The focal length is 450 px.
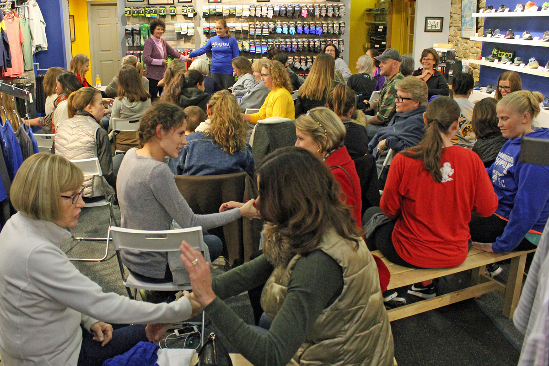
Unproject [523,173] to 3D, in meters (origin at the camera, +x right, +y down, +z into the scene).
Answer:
(1.41, -0.05, 2.58)

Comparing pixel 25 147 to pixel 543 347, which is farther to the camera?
pixel 25 147

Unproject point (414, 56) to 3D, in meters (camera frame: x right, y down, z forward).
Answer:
(3.18, -2.87, 10.32)

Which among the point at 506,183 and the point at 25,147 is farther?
the point at 25,147

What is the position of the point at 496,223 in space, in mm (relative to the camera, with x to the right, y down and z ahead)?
(1366, 252, 2805)

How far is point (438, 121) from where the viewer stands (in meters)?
2.38

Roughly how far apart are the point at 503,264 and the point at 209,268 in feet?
9.46

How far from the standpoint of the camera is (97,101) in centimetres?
395

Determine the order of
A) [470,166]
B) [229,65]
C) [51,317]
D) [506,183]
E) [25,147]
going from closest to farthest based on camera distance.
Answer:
[51,317] < [470,166] < [506,183] < [25,147] < [229,65]

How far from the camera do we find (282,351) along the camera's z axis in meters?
1.30

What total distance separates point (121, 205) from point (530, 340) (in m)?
2.00

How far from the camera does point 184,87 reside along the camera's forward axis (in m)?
5.08

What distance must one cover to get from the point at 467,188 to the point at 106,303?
183 centimetres

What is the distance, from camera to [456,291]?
9.14 feet

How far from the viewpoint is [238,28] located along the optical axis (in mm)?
10117

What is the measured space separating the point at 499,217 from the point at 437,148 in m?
0.87

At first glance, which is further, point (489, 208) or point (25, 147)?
point (25, 147)

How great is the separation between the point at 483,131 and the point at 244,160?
5.66ft

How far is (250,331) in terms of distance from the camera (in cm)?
134

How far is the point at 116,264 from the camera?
3654 millimetres

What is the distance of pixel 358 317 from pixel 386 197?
3.95 ft

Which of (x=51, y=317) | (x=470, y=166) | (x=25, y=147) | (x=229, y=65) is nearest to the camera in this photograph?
(x=51, y=317)

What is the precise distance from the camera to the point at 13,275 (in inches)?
58.6
